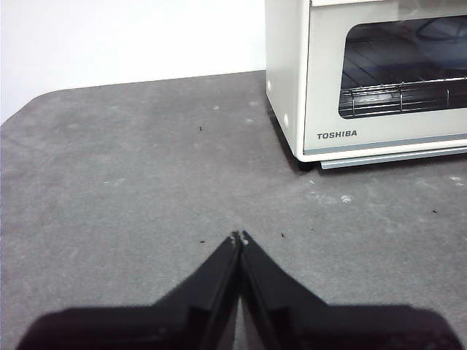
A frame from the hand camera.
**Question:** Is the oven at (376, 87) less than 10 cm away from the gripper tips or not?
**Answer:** no

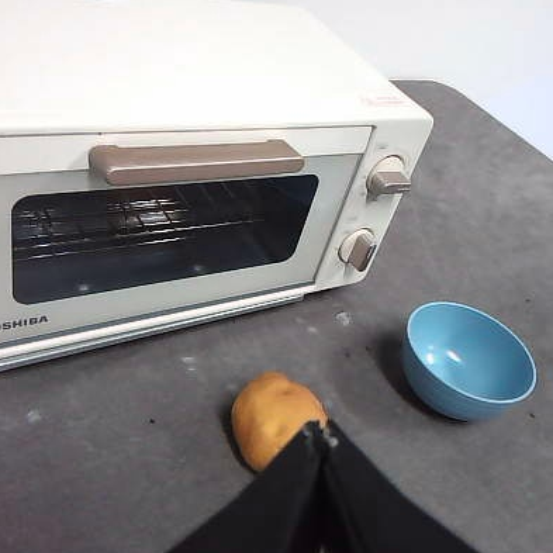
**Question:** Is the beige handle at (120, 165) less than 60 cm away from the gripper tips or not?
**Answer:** yes

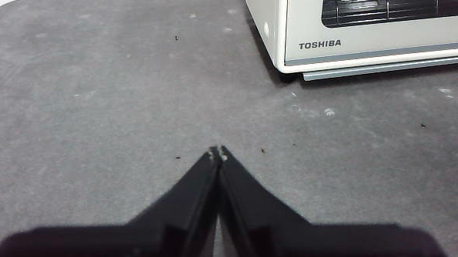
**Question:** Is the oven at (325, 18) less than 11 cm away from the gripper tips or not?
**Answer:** no

